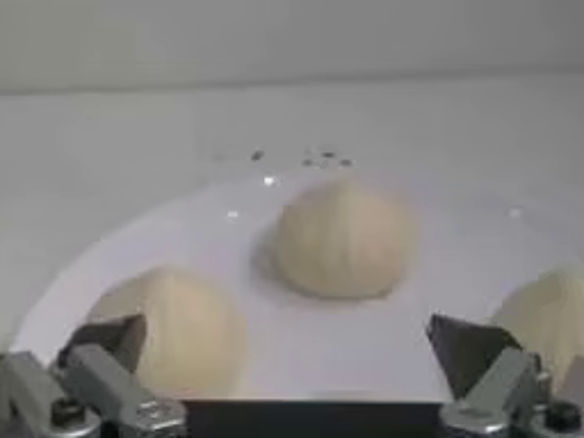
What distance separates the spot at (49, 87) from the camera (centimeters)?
68.9 centimeters or so.
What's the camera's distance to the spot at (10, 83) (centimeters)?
Its depth is about 68.8 centimeters.
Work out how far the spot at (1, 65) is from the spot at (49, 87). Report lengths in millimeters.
roughly 49 millimeters
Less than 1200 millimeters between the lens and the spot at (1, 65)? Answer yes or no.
Yes
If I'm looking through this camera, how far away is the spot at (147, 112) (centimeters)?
About 65.5 centimeters.
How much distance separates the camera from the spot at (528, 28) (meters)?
I'd say 0.647 meters.
